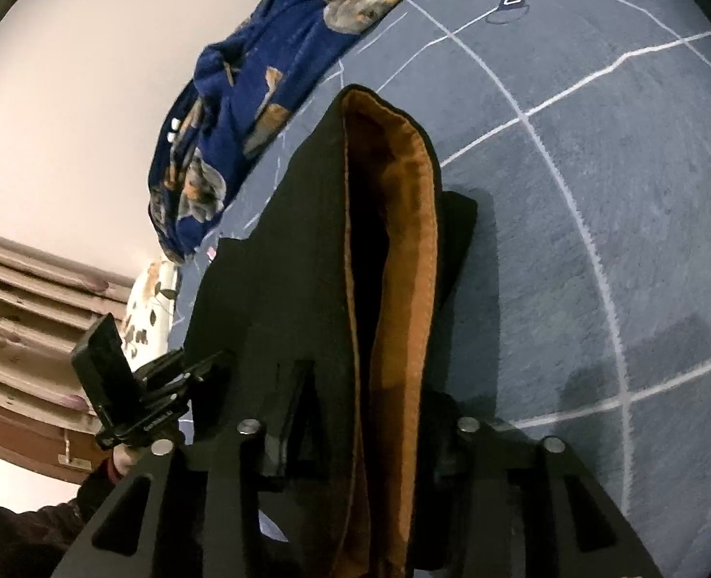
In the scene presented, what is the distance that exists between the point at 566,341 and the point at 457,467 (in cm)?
5.4

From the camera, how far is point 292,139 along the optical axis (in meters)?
0.329

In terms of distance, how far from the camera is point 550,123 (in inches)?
3.72

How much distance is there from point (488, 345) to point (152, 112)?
0.767m

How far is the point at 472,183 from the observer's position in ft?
0.402

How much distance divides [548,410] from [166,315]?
3.169 ft

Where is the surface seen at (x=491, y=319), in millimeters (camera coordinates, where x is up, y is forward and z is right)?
(-11, 102, 51)

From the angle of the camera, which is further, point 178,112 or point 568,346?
point 178,112

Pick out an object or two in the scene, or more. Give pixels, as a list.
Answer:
- pants (283,279)
- plain wall (65,110)

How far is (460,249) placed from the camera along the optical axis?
118 mm

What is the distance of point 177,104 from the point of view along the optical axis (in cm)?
42.1

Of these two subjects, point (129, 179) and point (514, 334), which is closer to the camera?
point (514, 334)

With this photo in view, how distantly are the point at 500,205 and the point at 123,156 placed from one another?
0.881m

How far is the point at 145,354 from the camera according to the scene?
74.9 centimetres

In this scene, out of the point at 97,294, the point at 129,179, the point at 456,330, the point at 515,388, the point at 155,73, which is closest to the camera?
the point at 515,388

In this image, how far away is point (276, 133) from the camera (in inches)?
15.42

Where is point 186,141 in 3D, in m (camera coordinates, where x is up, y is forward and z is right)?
(0.278, 0.444, -0.316)

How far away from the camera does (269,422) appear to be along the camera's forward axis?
7.7 cm
